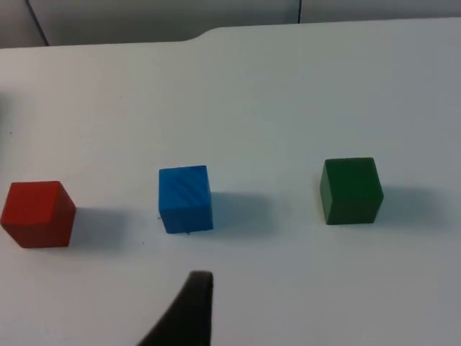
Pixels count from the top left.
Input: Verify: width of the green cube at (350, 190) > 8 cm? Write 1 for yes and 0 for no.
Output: 0
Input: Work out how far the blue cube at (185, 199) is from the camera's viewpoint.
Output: 42.4 cm
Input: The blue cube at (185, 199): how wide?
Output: 5.1 cm
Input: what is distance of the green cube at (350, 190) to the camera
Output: 42.3 cm
